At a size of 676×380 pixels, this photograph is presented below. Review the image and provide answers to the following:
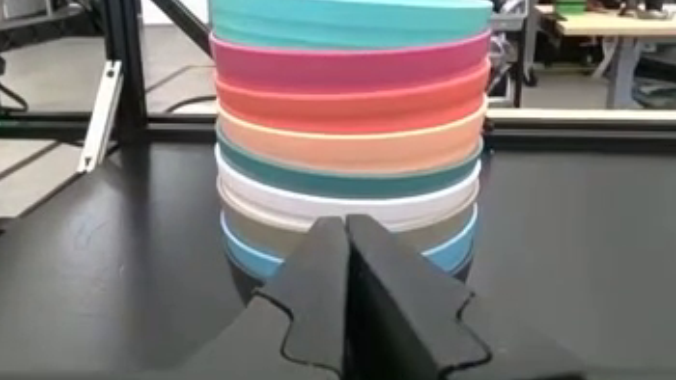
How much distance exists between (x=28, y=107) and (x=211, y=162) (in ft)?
1.052

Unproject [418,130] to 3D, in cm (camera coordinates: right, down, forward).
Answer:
(3.5, -2.7, 28.5)

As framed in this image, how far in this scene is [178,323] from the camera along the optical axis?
0.427 meters

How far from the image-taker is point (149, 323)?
16.74 inches

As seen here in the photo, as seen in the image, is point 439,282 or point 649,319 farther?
point 649,319

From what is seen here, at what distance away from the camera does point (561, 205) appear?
2.019 ft

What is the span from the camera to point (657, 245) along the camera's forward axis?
1.766 ft

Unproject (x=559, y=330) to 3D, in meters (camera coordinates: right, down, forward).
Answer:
(0.142, 0.091, 0.431)

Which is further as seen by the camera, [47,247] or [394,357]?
[47,247]

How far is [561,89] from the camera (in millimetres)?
3537

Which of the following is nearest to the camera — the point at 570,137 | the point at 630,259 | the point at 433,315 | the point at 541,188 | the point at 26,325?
the point at 433,315

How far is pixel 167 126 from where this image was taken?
812 mm

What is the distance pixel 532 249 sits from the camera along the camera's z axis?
534 mm

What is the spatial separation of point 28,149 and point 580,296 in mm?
714

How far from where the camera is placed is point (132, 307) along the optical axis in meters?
0.442

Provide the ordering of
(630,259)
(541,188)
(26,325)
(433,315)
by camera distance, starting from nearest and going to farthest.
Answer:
(433,315), (26,325), (630,259), (541,188)

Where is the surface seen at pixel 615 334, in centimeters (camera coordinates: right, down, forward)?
(17.6, 9.2, 42.7)

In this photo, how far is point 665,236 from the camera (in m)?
0.557

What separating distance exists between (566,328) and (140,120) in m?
0.568

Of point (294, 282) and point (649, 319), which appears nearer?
point (294, 282)

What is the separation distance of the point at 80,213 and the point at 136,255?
11.2 centimetres

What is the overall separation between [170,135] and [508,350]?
0.783m

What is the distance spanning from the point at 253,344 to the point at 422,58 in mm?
229
